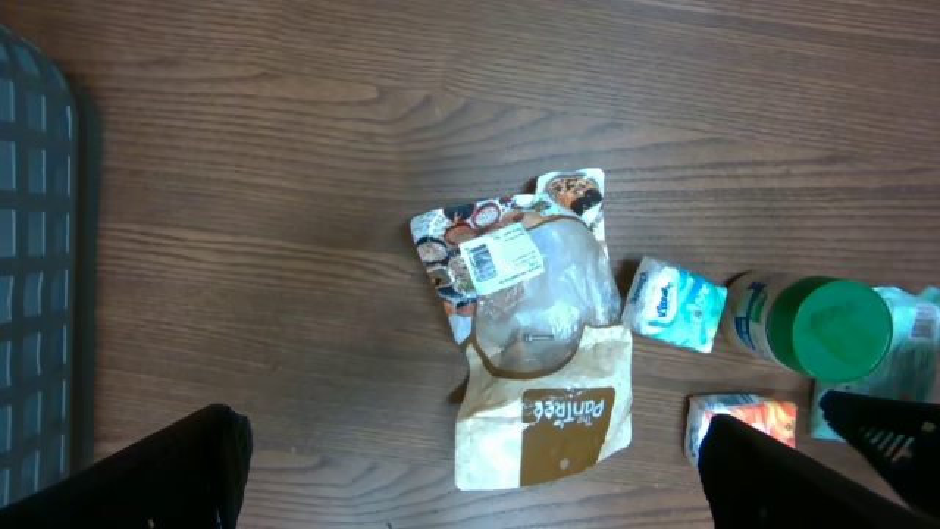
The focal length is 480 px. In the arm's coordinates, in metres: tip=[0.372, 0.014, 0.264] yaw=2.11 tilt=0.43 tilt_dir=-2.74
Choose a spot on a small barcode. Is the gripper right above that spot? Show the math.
Small barcode: pixel (485, 271)
Going straight down, the gripper lands at: (448, 303)
Offset right in the image: about 0.024 m
Offset up in the image: about 0.023 m
Image right, in the arm's axes = (cos(yaw), sin(yaw)) = (cos(2.11), sin(2.11)) = (-0.513, 0.858)
Image up, in the arm's axes = (-sin(yaw), cos(yaw)) = (-0.858, -0.513)
Move = offset right * image right + offset up * image up = 0.024 * (-0.513, 0.858) + 0.023 * (-0.858, -0.513) = (-0.032, 0.009) m
New position = tip + move = (0.372, 0.014) + (-0.032, 0.009) = (0.340, 0.023) m
Length of the move = sqrt((-0.032)^2 + 0.009^2) = 0.033 m
Lined up (within 0.02 m)? 0.033 >= 0.02, so no
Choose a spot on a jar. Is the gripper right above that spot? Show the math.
Jar: pixel (811, 322)
Going straight down, the gripper lands at: (448, 303)
Offset right in the image: about 0.225 m
Offset up in the image: about -0.006 m
Image right, in the arm's axes = (cos(yaw), sin(yaw)) = (cos(2.11), sin(2.11)) = (-0.513, 0.858)
Image up, in the arm's axes = (-sin(yaw), cos(yaw)) = (-0.858, -0.513)
Move = offset right * image right + offset up * image up = 0.225 * (-0.513, 0.858) + (-0.006) * (-0.858, -0.513) = (-0.110, 0.196) m
New position = tip + move = (0.372, 0.014) + (-0.110, 0.196) = (0.262, 0.210) m
Length of the move = sqrt((-0.110)^2 + 0.196^2) = 0.225 m
Lined up (within 0.02 m)? 0.225 >= 0.02, so no
